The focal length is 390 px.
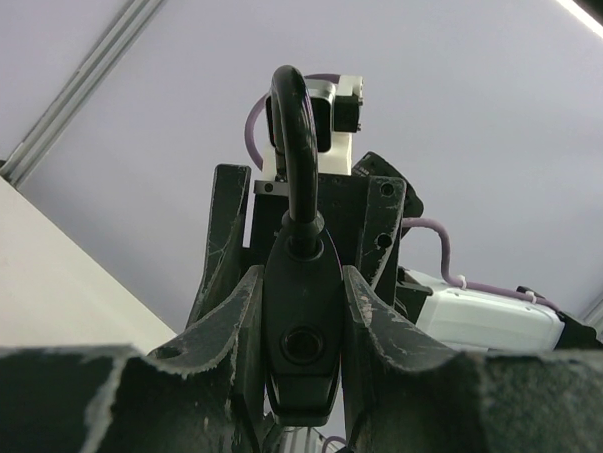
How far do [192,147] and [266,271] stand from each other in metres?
0.689

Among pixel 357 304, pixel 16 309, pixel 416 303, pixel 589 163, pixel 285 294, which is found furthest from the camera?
pixel 589 163

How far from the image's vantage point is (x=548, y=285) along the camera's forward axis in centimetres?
72.1

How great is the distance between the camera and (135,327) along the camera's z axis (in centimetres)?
63.6

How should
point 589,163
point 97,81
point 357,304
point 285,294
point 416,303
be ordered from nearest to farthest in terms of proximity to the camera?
1. point 357,304
2. point 285,294
3. point 416,303
4. point 589,163
5. point 97,81

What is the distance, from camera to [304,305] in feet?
0.404

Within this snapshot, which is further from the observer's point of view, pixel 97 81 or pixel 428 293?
pixel 97 81

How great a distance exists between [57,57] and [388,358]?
842 mm

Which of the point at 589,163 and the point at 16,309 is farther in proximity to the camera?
the point at 589,163

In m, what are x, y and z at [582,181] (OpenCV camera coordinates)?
(0.524, -0.084, 0.707)

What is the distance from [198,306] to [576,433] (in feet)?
0.549

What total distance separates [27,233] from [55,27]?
1.135 ft

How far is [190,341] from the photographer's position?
0.081 metres

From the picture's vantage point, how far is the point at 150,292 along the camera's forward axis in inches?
30.80

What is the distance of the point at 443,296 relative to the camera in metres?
0.357

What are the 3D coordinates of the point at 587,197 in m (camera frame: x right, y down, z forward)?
(0.534, -0.054, 0.707)

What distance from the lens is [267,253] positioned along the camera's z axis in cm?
24.5

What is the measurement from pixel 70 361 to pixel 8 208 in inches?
30.42

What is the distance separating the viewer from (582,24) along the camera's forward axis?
2.278ft

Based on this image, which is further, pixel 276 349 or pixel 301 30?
pixel 301 30

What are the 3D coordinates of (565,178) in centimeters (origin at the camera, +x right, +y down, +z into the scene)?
(49.3, -9.0, 70.9)

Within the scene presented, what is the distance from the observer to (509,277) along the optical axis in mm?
726

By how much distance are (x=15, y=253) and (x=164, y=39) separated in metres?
0.468
